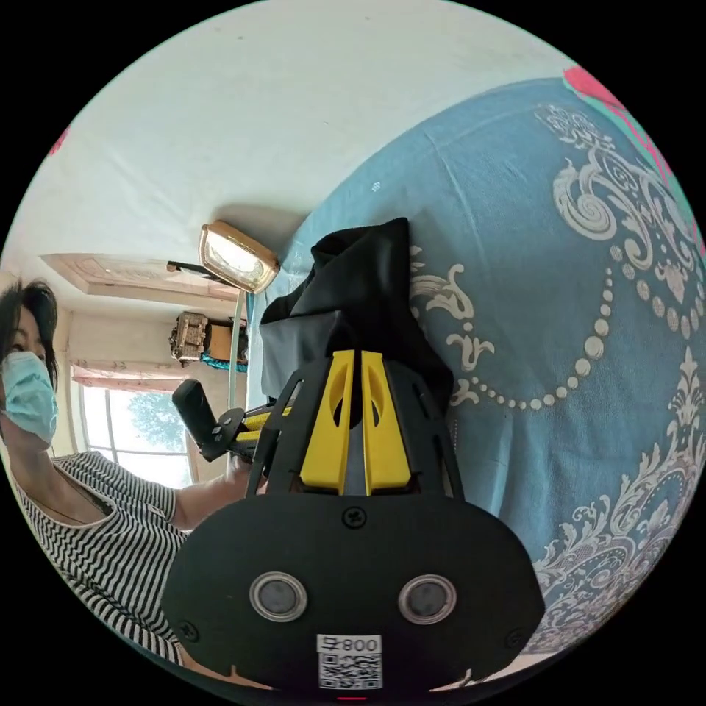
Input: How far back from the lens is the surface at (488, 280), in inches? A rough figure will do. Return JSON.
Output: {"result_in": 10}
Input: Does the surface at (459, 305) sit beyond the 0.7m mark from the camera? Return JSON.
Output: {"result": false}
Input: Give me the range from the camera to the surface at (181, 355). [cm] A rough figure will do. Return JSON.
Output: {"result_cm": 242}
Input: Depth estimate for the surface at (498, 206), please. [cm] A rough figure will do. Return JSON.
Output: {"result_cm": 23}
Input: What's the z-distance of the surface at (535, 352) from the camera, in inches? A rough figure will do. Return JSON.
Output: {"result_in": 8}
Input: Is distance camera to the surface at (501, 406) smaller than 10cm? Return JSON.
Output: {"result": false}
